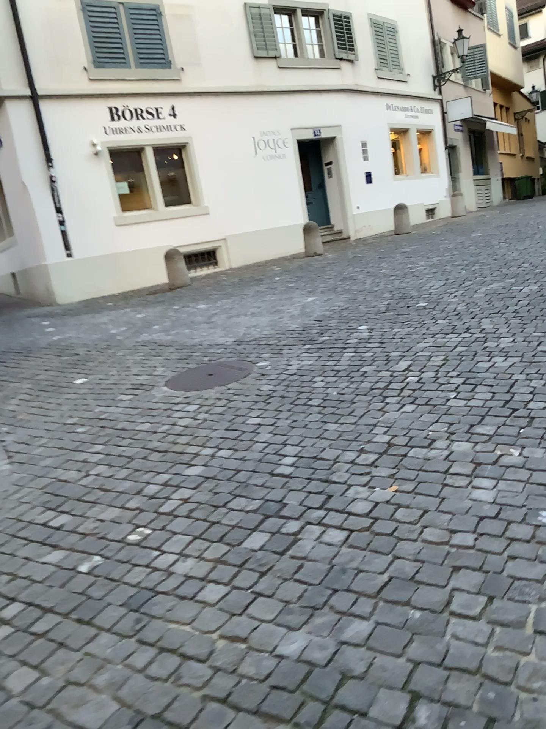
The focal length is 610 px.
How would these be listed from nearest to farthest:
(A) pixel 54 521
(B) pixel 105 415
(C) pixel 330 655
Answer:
(C) pixel 330 655 < (A) pixel 54 521 < (B) pixel 105 415

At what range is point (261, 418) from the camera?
12.5 ft

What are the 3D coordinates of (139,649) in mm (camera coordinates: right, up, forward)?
(-434, -958, 1990)

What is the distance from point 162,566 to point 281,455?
1.00 m

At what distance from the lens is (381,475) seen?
9.20ft

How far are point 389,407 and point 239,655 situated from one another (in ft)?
6.45

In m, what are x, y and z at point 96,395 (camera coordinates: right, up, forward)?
(-1.44, -0.32, 4.98)

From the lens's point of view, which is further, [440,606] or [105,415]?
[105,415]

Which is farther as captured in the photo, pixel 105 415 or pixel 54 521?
pixel 105 415

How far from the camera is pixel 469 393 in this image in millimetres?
3543

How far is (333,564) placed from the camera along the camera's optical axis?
7.31ft

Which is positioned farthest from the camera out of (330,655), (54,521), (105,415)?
(105,415)

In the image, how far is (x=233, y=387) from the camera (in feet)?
14.8

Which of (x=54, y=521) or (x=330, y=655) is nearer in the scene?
(x=330, y=655)

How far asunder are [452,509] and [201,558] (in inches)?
40.1

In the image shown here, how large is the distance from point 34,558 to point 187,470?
896mm

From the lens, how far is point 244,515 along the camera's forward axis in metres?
2.70

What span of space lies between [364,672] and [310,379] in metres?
2.76

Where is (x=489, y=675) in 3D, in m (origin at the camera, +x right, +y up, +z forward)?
(0.58, -0.85, 1.61)

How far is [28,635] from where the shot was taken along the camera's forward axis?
2172 millimetres

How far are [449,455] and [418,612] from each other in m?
1.09

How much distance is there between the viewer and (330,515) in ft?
8.38

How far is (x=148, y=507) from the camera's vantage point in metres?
2.96
